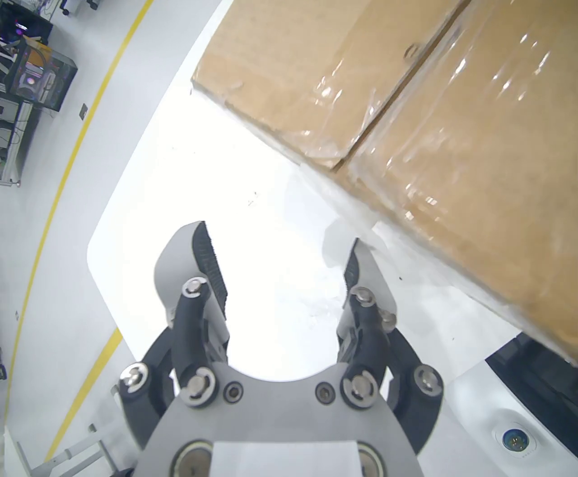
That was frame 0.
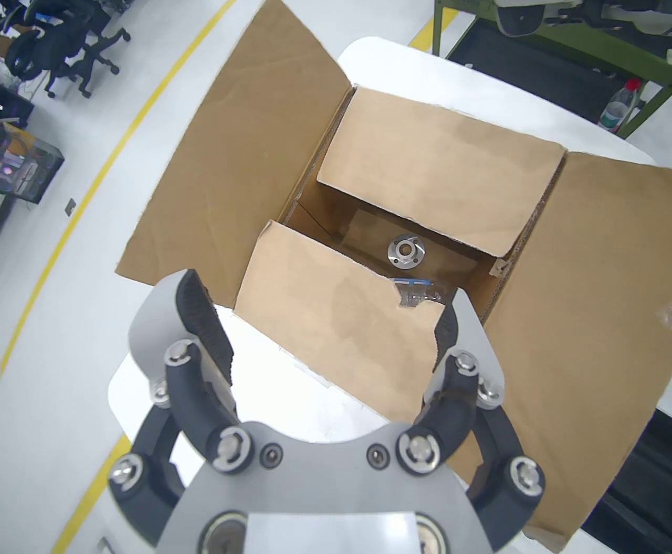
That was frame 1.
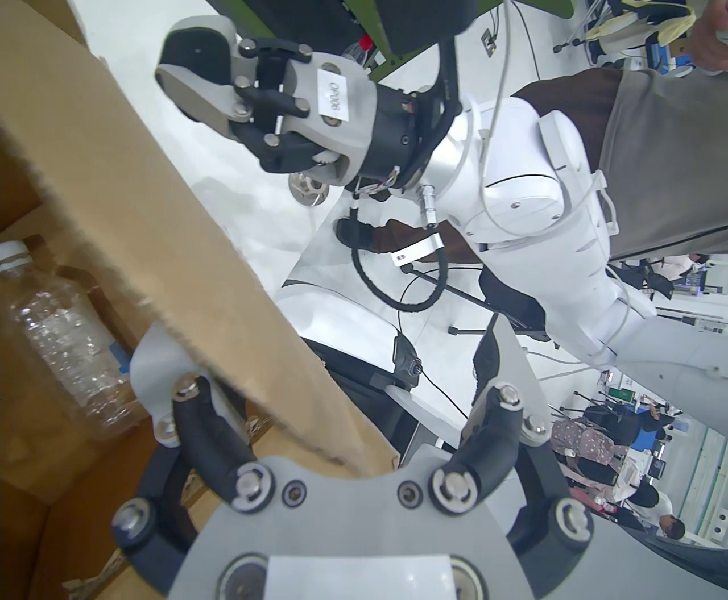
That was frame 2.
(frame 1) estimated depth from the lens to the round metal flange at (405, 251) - 16 inches
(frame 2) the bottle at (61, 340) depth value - 9 inches
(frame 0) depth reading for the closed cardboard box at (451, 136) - 3 inches
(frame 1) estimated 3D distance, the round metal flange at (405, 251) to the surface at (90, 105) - 114 inches
